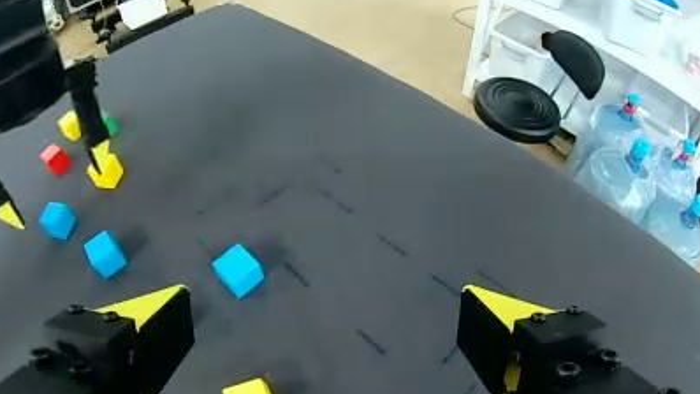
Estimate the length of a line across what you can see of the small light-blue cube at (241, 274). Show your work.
Physical span ≈ 3.7 cm
Endpoints: (225, 253), (252, 288)
Apparent span = sqrt((252 - 225)^2 + (288 - 253)^2) = 44 px
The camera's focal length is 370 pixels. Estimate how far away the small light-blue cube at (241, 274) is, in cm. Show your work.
Depth = focal length * physical span / apparent span = 370 * 3.7 / 44 = 31.1 cm
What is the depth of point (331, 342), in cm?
27.6
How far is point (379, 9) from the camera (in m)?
2.417
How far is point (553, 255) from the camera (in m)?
0.320
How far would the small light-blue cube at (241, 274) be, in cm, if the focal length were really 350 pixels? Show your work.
Depth = focal length * physical span / apparent span = 350 * 3.7 / 44 = 29.4 cm
